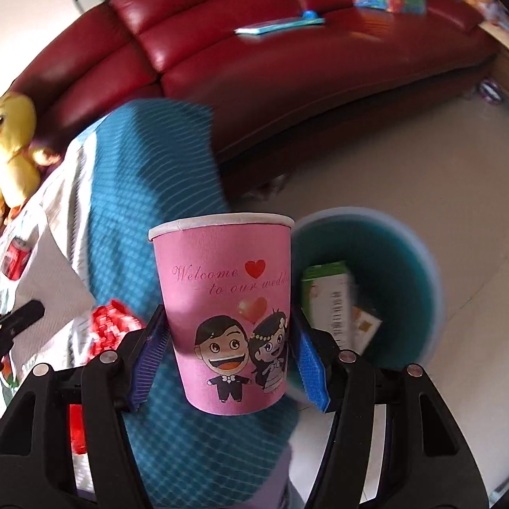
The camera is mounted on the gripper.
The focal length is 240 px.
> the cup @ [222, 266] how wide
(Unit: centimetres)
I'd estimate 5.3 centimetres.
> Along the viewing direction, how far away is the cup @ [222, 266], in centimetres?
About 8.7 centimetres from the camera.
